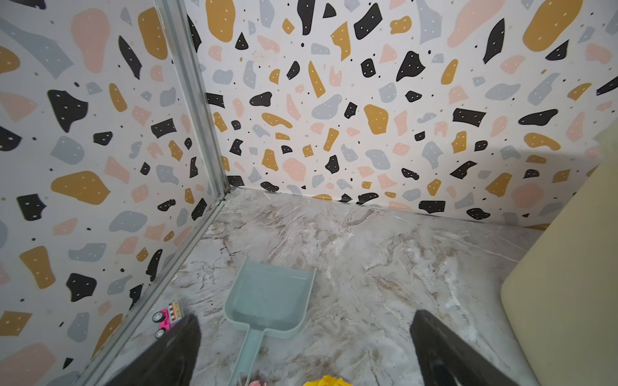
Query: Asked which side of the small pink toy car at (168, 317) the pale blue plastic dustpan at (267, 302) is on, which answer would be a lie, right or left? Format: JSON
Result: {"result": "left"}
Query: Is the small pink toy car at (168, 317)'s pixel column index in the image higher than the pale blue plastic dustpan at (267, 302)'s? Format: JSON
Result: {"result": "no"}
